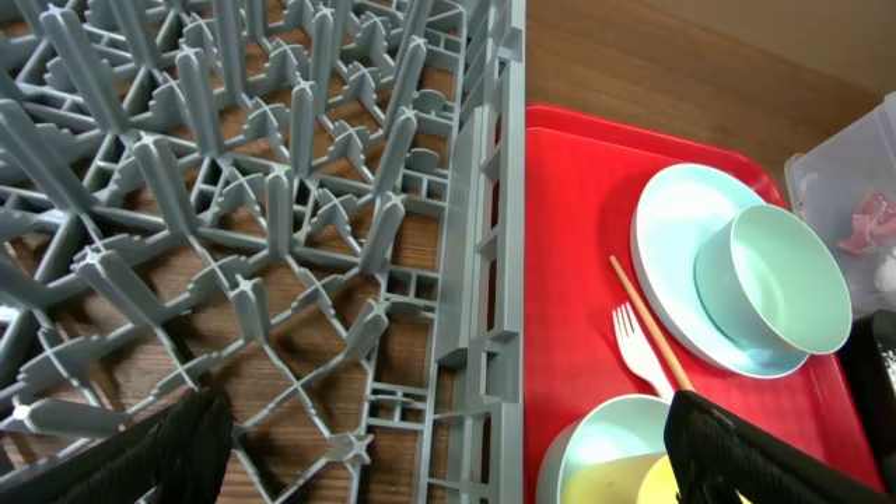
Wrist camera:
How far does the TCP still need to travel forward to reach the level of the red tray at [595, 158]? Report lengths in centimeters. 31.5
Determine how far the end effector tips are from the plate at [695, 196]. Report lengths in centimeters. 38.5
For the hand to aim right at the grey rack at [91, 46], up or down according to its camera? up
How far forward must the end effector still travel before its fingertips draw even with the small bowl at [773, 291]? Report lengths in centimeters. 26.5
Relative to my fingertips, how far to the side is the grey rack at [91, 46]? Report lengths in centimeters. 16.7 left
How far left or right should I steer the arm to line up with the red tray at [595, 158]? Report lengths in centimeters. 12.6 right
Does the end effector have to travel left to line up with the small bowl at [773, 291]? Answer yes or no. No
Robot, how far forward along the gripper's pointing direction is the grey rack at [91, 46] from your fingertips? Report lengths in centimeters. 16.0
